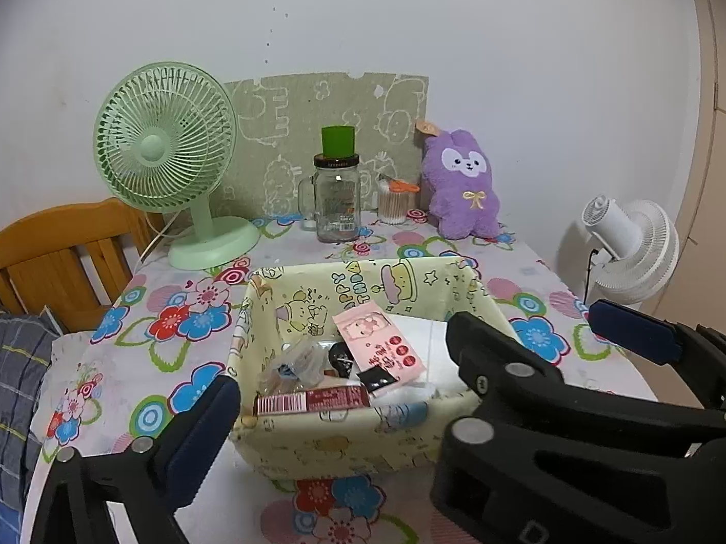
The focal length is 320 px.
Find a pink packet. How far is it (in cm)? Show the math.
Location: (384, 341)
Edge pixels: (355, 362), (399, 331)
Apparent size = √((399 − 355)² + (362 − 331)²) = 54 px
True size ≈ 4.0 cm
Distance = focal length × true size ÷ apparent size = 320 × 4.0 ÷ 54 = 23.7 cm
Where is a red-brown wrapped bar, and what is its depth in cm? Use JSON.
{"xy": [312, 400], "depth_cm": 17.7}
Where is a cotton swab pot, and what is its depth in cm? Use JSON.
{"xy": [394, 203], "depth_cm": 55.8}
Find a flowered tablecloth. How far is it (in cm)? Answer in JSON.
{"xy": [184, 321], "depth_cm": 35.5}
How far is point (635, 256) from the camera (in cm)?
54.9
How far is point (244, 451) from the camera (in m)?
0.16
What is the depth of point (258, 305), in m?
0.25
